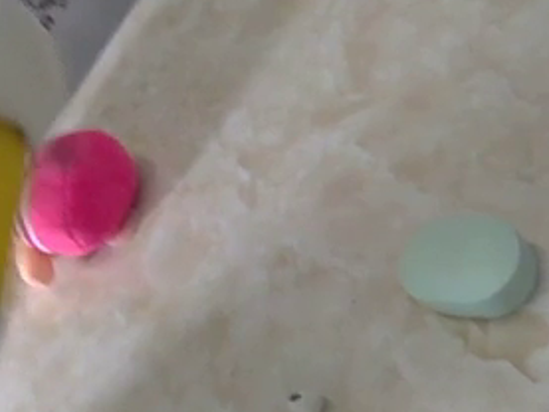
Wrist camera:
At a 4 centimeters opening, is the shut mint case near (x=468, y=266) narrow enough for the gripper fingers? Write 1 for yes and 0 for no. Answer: 0
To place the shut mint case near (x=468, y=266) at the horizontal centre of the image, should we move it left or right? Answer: Left.
